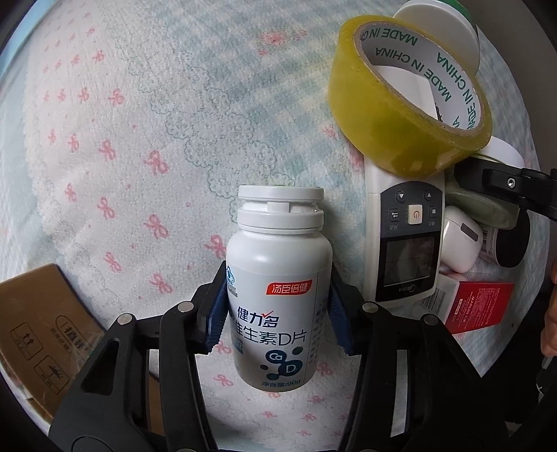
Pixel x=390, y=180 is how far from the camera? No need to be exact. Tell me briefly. The z-distance from the camera to pixel x=390, y=180 is 105 mm.
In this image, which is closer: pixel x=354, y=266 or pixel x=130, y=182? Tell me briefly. Of pixel x=354, y=266 and pixel x=130, y=182, the camera is closer to pixel x=130, y=182.
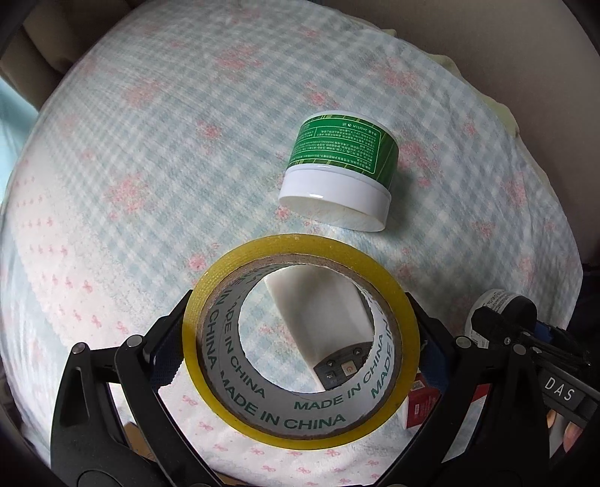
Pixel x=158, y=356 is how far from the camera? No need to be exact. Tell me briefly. The z-distance from the camera to pixel x=158, y=356 is 63 mm.
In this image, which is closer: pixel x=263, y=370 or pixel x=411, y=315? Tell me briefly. Of pixel x=263, y=370 and pixel x=411, y=315, the camera is closer to pixel x=411, y=315.
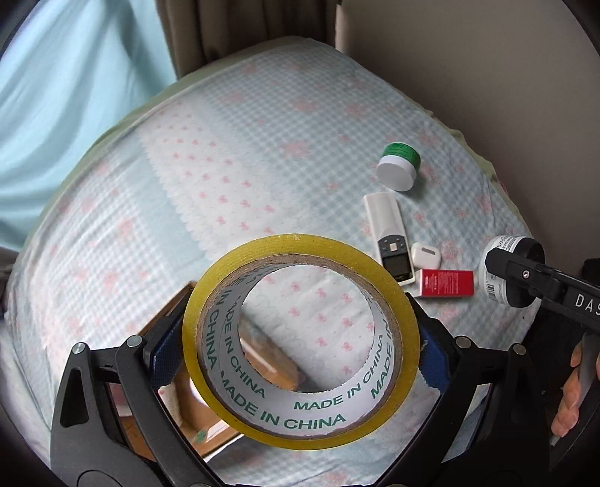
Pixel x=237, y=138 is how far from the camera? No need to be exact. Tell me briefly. The z-distance from the camera to pixel x=237, y=138 is 402 mm.
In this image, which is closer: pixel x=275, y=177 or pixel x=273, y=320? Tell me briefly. Of pixel x=275, y=177 and pixel x=273, y=320, the camera is closer to pixel x=273, y=320.
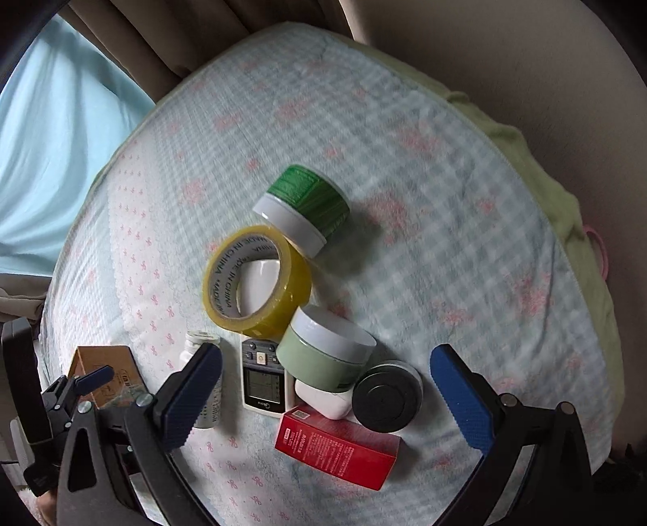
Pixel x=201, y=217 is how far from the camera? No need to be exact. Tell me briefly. The z-distance from the camera to pixel x=201, y=217 is 282 mm.
